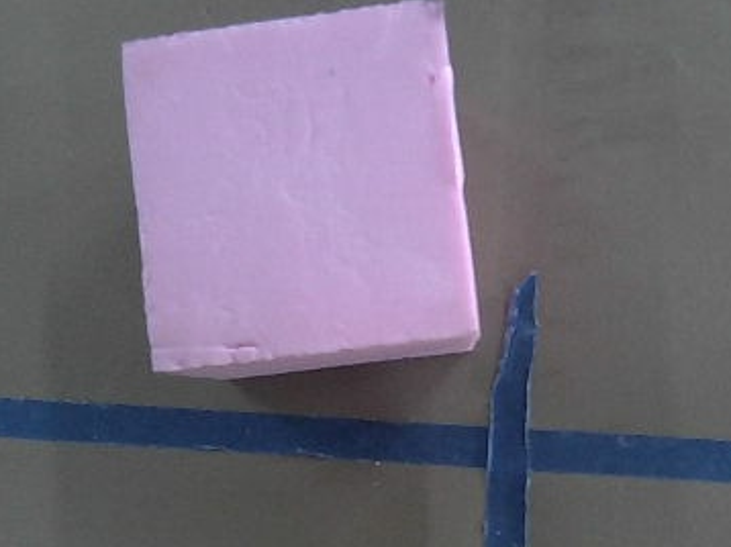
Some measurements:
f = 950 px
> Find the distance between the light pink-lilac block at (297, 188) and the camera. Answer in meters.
around 0.172 m
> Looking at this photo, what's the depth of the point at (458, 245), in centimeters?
around 16.9 cm
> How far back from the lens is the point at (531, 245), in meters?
around 0.227 m
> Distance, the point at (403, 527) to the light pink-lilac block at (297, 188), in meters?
around 0.091 m
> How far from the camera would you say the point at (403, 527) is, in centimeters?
around 22.0 cm
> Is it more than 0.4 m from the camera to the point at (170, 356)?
no
